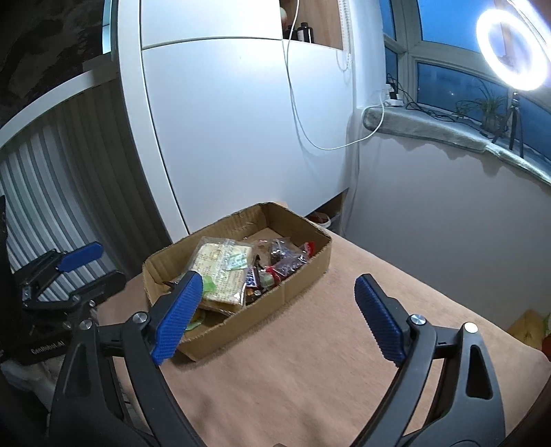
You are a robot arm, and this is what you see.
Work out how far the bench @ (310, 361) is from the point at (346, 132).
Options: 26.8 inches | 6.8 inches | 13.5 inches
26.8 inches
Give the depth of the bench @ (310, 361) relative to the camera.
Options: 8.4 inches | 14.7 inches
8.4 inches
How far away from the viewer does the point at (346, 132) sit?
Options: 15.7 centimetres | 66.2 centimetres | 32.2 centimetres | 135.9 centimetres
66.2 centimetres
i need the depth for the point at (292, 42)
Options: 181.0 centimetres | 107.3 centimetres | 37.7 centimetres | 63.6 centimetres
37.7 centimetres
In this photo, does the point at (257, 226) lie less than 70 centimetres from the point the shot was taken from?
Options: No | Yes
Yes
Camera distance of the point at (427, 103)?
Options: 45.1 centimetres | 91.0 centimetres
91.0 centimetres
